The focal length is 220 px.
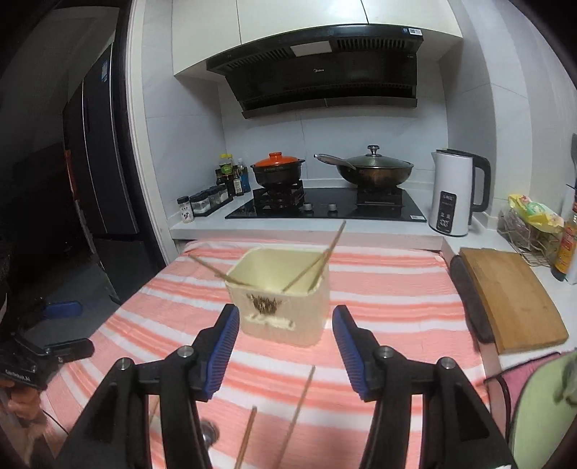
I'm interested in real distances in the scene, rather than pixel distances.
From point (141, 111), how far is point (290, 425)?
106.0 centimetres

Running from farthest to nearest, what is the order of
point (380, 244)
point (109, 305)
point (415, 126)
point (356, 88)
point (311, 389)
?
point (109, 305) > point (415, 126) > point (356, 88) > point (380, 244) > point (311, 389)

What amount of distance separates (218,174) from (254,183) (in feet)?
0.78

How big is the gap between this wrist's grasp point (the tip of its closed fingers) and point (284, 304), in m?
0.20

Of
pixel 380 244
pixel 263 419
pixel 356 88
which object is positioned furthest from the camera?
pixel 356 88

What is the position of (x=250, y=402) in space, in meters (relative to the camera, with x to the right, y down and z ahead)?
(-0.052, 0.232, 0.275)

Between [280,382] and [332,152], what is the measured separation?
1.08 m

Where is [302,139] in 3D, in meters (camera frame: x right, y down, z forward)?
(0.093, -0.588, 1.084)

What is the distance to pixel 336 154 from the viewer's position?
106.8 cm

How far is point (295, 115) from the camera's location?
1027mm

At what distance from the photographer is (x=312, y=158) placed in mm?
1120

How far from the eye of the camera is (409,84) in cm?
65.3

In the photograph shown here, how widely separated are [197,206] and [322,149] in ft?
2.28

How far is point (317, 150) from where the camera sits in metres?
1.09

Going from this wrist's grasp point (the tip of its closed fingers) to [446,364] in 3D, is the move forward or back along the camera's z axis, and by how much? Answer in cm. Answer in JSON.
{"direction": "back", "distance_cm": 6.8}

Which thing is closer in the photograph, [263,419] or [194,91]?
[263,419]

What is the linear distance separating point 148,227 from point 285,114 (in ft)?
2.93

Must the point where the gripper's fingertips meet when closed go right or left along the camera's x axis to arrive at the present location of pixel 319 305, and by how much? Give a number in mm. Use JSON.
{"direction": "right", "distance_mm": 53}

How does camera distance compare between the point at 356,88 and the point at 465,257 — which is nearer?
the point at 465,257

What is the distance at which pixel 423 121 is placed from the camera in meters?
0.81

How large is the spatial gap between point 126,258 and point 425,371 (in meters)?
1.38

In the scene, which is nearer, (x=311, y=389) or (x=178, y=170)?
(x=311, y=389)

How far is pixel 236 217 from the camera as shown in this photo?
856 mm

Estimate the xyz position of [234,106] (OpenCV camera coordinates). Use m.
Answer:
(-0.298, -0.841, 1.089)

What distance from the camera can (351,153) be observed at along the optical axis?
1040mm

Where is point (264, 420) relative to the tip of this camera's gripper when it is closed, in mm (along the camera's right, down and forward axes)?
(-30, 208, 117)

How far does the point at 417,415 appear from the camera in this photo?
8.03 inches
